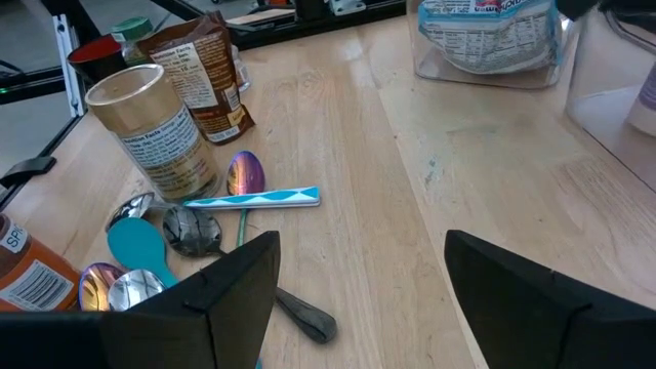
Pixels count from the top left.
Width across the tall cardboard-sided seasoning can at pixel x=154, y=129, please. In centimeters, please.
roughly 5.6 centimeters

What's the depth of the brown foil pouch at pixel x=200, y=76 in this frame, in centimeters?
roughly 31.5 centimeters

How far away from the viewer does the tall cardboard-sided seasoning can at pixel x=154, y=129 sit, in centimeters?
roughly 24.4 centimeters

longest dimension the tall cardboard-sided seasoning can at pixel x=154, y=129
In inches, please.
roughly 4.5 inches

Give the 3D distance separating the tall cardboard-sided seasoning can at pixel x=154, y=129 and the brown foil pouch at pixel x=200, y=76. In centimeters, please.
roughly 9.5 centimeters

